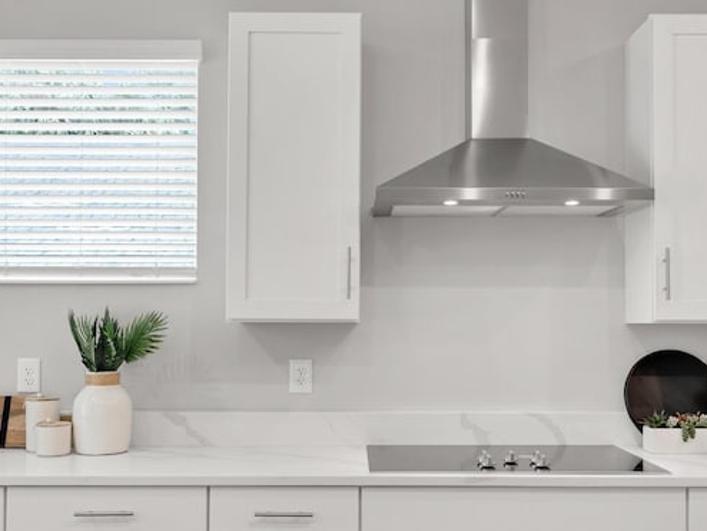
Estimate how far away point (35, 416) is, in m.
2.658
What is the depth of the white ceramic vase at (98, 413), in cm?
261.3
